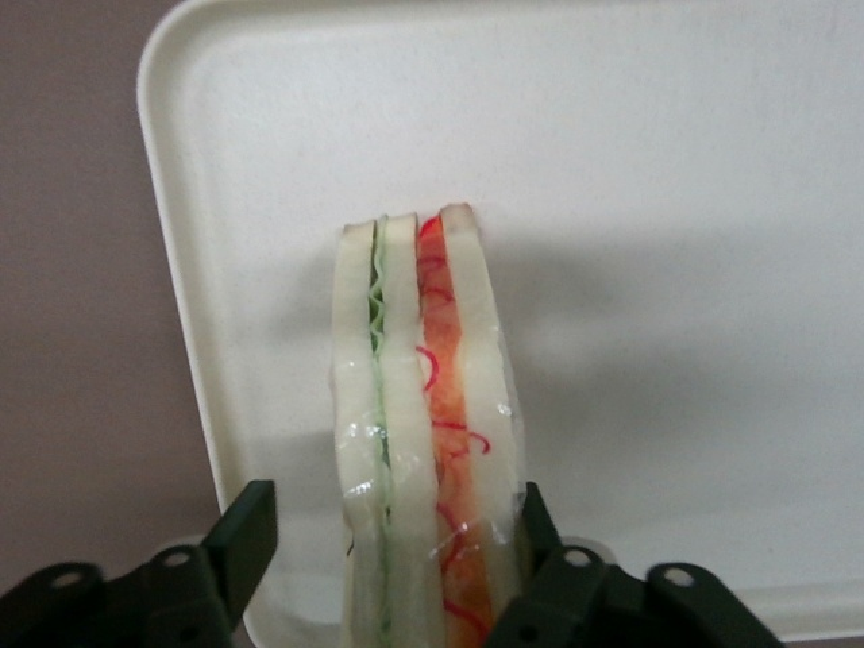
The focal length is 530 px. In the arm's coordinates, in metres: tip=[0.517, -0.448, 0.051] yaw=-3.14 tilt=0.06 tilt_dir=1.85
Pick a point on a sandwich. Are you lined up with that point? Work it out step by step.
Sandwich: at (392, 542)
Where the gripper would land: (396, 498)
Error right in the picture: about 0.001 m
Error up in the picture: about 0.011 m (measured in the arm's xy plane; from this camera angle, the point appears below the landing spot)
Picture right, in the arm's axes = (cos(yaw), sin(yaw)) = (cos(-3.14), sin(-3.14)) = (-1.000, -0.002)
Picture up, in the arm's axes = (-sin(yaw), cos(yaw)) = (0.002, -1.000)
Move = error right * picture right + error up * picture up = 0.001 * (-1.000, -0.002) + 0.011 * (0.002, -1.000) = (-0.001, -0.011) m
Target = tip + move = (0.517, -0.448) + (-0.001, -0.011) = (0.516, -0.459) m
Distance to move = sqrt((-0.001)^2 + (-0.011)^2) = 0.011 m
Lined up (within 0.02 m)? 0.011 < 0.02, so yes
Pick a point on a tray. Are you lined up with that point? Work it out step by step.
Tray: at (674, 203)
Where the gripper would land: (396, 498)
Error right in the picture: about 0.102 m
Error up in the picture: about 0.090 m
Picture right, in the arm's axes = (cos(yaw), sin(yaw)) = (cos(-3.14), sin(-3.14)) = (-1.000, -0.002)
Picture up, in the arm's axes = (-sin(yaw), cos(yaw)) = (0.002, -1.000)
Move = error right * picture right + error up * picture up = 0.102 * (-1.000, -0.002) + 0.090 * (0.002, -1.000) = (-0.102, -0.090) m
Target = tip + move = (0.517, -0.448) + (-0.102, -0.090) = (0.415, -0.538) m
Distance to move = sqrt((-0.102)^2 + (-0.090)^2) = 0.136 m
Lined up (within 0.02 m)? 0.136 >= 0.02, so no
